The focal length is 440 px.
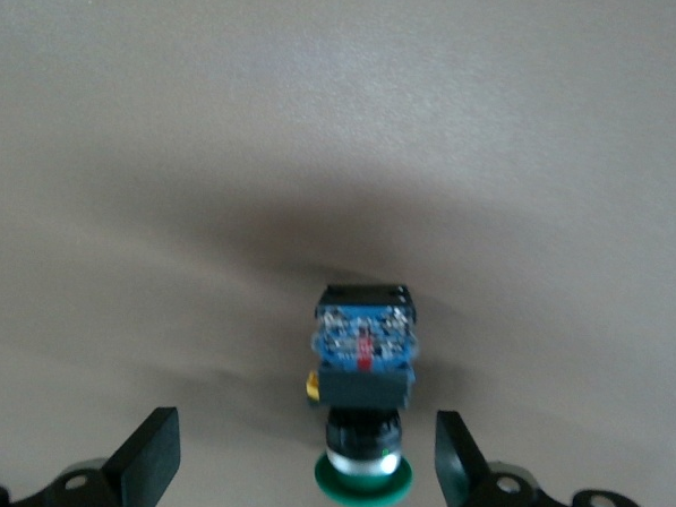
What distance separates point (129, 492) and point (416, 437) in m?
0.116

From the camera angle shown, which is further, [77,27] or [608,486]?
[608,486]

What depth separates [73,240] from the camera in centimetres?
17.8

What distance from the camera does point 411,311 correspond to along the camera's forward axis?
0.157 meters

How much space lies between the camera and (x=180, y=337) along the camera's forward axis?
18.4cm

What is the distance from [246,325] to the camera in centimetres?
18.1

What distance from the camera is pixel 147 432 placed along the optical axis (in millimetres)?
130

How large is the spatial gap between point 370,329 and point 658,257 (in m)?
0.114

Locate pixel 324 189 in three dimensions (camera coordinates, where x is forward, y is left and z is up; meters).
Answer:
(0.168, 0.005, 0.024)

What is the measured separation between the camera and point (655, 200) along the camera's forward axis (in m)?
0.160

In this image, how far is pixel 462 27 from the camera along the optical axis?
15.3cm

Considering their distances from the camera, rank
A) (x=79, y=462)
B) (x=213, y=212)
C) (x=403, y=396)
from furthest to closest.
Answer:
(x=79, y=462), (x=213, y=212), (x=403, y=396)

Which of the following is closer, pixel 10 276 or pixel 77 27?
pixel 77 27

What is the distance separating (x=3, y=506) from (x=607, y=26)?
0.224 m

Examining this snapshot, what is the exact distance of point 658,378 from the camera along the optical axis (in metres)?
0.174

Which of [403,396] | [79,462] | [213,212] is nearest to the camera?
[403,396]

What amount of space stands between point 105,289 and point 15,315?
44 millimetres

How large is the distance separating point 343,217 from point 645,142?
113mm

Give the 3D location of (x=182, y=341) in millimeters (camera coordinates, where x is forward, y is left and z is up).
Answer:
(184, 65, -37)

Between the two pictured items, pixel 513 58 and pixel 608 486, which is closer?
pixel 513 58

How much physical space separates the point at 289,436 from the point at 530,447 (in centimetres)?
10.4

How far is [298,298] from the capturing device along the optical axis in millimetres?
177

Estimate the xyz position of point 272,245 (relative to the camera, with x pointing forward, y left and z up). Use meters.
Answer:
(0.173, 0.026, 0.003)
